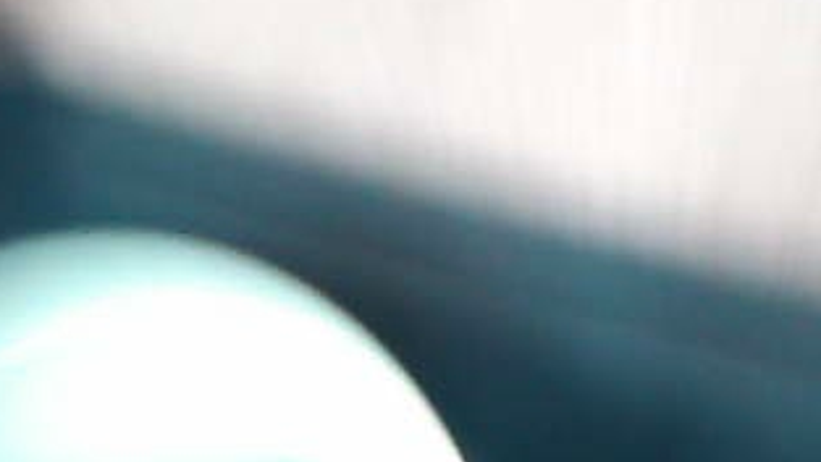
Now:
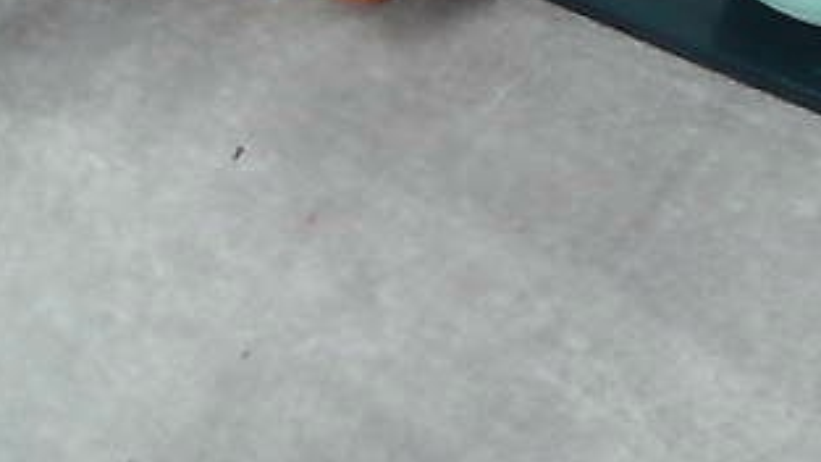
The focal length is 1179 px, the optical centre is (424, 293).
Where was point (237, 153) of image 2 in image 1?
out of view
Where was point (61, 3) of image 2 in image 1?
out of view
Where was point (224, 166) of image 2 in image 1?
out of view
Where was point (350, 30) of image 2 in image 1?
out of view
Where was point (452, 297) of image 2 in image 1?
out of view
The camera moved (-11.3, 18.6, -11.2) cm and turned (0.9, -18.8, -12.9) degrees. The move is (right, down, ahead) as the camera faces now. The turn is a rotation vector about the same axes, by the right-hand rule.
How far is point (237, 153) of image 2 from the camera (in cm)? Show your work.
Match in image 1: out of view, so can't triangulate
Depth by eye: about 41.0 cm
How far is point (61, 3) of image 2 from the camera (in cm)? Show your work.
Match in image 1: out of view, so can't triangulate
Depth by eye: about 47.5 cm
